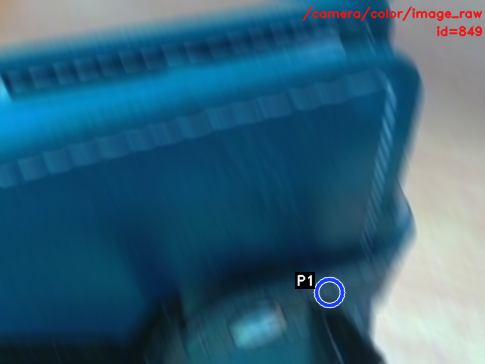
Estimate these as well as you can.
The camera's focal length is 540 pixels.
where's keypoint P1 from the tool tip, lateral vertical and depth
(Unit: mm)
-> 15 millimetres to the right, 5 millimetres up and 5 millimetres forward.
